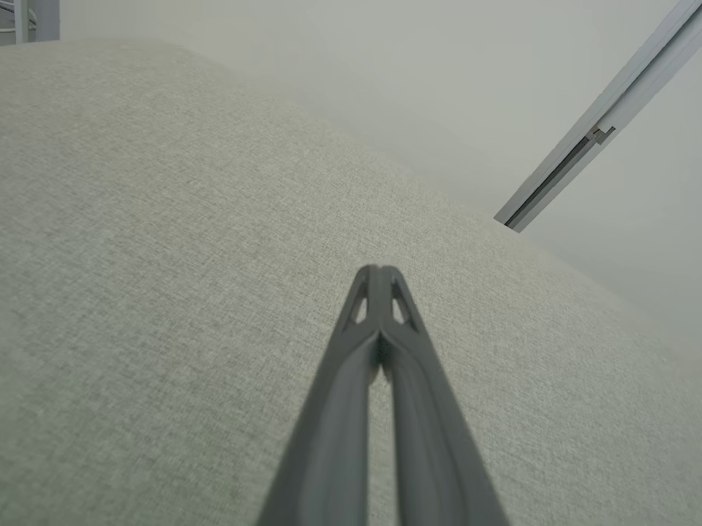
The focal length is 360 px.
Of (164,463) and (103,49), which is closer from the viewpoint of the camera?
(164,463)

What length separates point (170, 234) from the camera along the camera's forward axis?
199 mm

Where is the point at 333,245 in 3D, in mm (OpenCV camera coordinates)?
(-11, -12, 243)

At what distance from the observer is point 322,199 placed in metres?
0.276

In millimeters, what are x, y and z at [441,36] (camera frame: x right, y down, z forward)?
(149, -375, 565)

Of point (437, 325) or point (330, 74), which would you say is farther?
point (330, 74)

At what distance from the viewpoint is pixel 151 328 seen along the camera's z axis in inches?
6.39

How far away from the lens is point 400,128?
670mm

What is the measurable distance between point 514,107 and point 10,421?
27.58 inches

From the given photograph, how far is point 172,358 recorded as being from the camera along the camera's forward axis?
15.7cm

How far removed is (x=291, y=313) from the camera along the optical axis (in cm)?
19.3

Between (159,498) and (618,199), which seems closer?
(159,498)

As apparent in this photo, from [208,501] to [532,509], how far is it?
149 millimetres

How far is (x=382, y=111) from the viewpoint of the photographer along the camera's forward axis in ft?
2.167

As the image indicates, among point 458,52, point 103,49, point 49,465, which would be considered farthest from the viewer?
point 458,52

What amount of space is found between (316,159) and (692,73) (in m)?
0.643

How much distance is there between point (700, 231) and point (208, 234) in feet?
2.851

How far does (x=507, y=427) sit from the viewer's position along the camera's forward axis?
7.71 inches

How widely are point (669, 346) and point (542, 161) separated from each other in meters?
0.398

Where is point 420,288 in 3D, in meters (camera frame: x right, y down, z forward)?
(0.048, 0.018, 0.247)

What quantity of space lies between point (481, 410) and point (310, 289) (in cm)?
11.8

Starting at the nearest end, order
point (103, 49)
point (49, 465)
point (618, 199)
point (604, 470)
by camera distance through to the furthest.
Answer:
point (49, 465), point (604, 470), point (103, 49), point (618, 199)

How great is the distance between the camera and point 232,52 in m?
0.675
